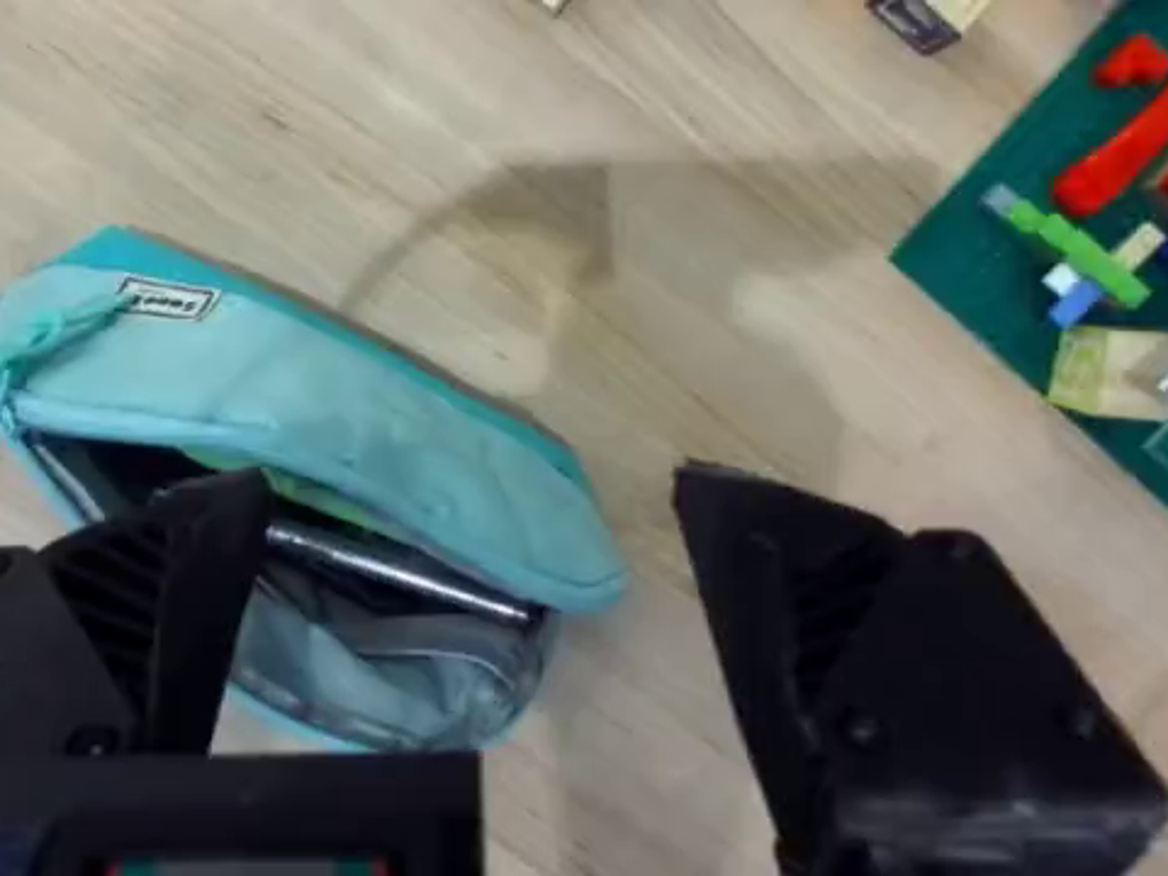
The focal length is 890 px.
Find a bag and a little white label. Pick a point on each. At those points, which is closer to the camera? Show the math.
Bag: pixel (154, 375), depth ≈ 26.7 cm
Little white label: pixel (159, 300), depth ≈ 30.0 cm
Compare the depths: 26.7 < 30.0
Answer: bag
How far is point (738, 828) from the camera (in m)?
0.370
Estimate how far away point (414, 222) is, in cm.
33.5
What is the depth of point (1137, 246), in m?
0.292
